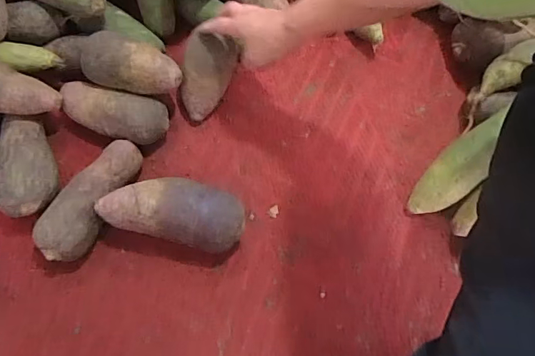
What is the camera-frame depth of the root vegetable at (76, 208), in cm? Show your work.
Edges: (135, 145), (45, 258)
True size across the line of sight ≈ 18.4 cm
Size in pixels = √((135 - 45)² + (258 - 145)²) = 144 px
Focal length ≈ 440 px
Depth = focal length × true size / size in pixels = 440 × 18.4 / 144 = 56.2 cm
